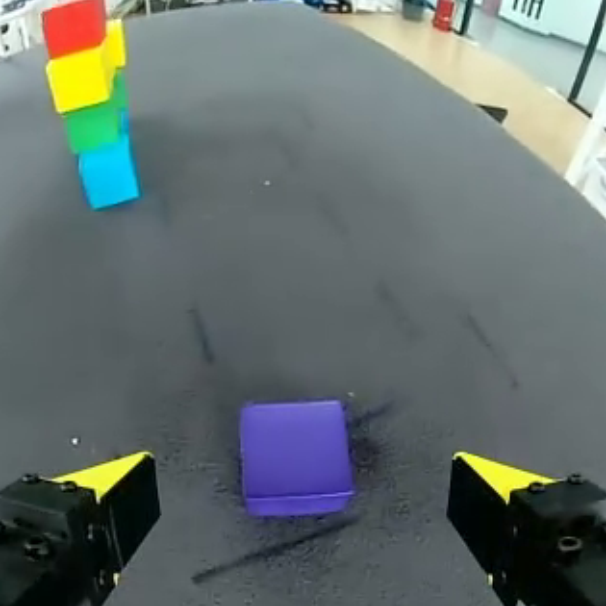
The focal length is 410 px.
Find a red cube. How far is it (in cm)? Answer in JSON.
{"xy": [72, 24], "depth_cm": 13.8}
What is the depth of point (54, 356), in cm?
14.9
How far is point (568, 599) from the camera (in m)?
0.04
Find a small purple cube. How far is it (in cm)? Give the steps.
Location: (295, 441)
Edge pixels: (241, 462), (348, 456)
Size in the image = √((348 − 241)² + (462 − 456)²) = 107 px
Physical size ≈ 2.9 cm
Depth = focal length × physical size / size in the image = 410 × 2.9 / 107 = 11.1 cm
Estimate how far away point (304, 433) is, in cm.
11.0
